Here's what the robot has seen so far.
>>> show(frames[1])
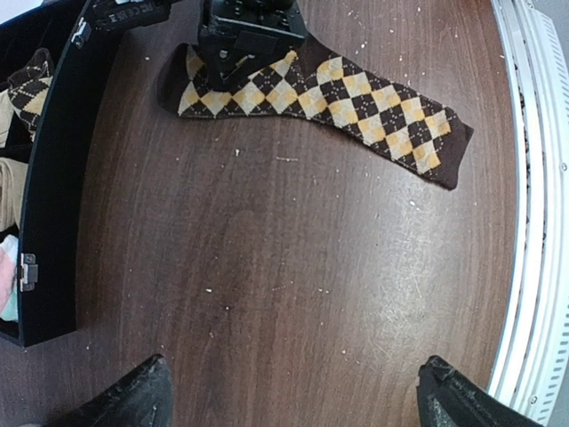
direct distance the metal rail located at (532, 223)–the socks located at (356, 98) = 0.231 metres
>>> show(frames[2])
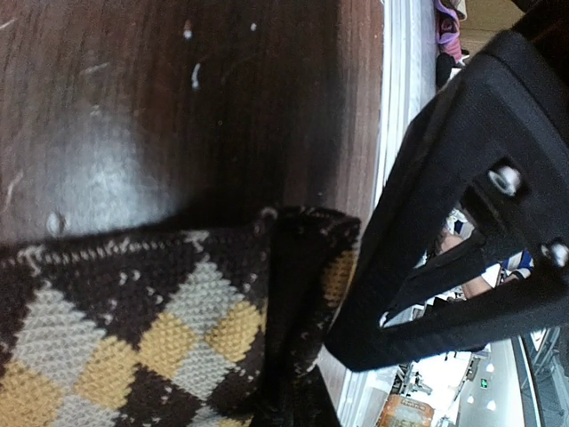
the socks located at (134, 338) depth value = 0.043 metres
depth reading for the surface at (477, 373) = 2.896 metres
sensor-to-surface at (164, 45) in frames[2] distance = 0.044 metres
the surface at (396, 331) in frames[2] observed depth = 0.072 metres
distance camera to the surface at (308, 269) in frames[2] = 0.071 metres
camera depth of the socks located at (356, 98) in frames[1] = 0.255 metres
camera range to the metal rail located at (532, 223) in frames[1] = 0.250 metres
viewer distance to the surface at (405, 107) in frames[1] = 0.253 metres
